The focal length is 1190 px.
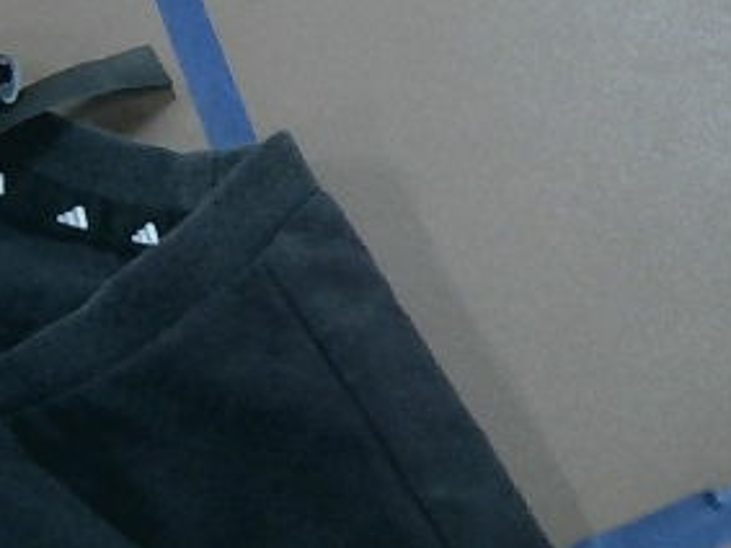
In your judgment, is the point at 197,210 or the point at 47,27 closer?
the point at 197,210

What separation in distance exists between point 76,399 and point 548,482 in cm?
8.7

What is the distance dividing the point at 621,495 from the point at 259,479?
6.1 centimetres

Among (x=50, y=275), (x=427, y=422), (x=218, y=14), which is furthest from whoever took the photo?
(x=218, y=14)

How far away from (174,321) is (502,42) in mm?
87

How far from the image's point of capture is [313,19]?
260mm

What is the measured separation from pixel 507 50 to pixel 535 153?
26 mm

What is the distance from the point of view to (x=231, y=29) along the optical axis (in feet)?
0.87

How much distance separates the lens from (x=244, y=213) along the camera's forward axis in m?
0.22

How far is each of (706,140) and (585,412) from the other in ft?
0.19

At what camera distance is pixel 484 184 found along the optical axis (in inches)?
9.04

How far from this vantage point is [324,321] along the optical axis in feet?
0.70

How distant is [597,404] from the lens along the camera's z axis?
0.20 meters

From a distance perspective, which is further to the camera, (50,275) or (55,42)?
(55,42)

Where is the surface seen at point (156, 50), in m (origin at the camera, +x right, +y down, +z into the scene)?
(-0.046, -0.050, 0.269)

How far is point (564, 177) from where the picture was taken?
0.739 feet

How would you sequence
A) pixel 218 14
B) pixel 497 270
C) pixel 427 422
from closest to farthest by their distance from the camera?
1. pixel 427 422
2. pixel 497 270
3. pixel 218 14

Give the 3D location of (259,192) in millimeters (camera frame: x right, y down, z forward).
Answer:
(-20, -15, 224)

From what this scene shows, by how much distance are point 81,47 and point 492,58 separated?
0.315 ft

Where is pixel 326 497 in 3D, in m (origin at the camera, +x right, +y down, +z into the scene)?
(-0.006, 0.037, 0.197)

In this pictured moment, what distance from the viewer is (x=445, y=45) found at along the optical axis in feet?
0.81

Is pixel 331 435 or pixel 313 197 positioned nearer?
pixel 331 435

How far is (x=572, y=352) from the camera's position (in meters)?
0.21
